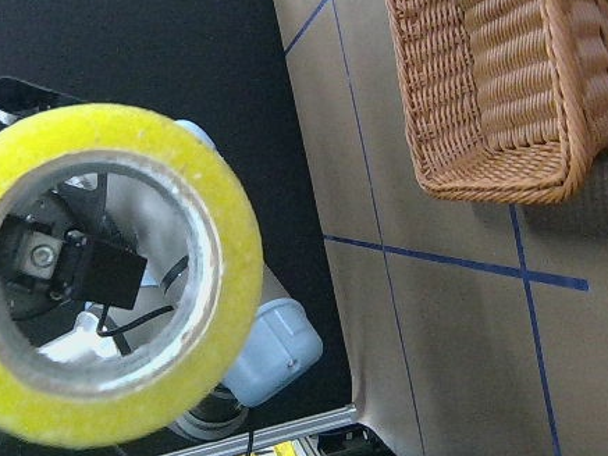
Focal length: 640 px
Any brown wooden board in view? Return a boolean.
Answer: false
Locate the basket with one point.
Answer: <502, 42>
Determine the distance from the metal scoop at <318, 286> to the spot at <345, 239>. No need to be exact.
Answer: not in this picture
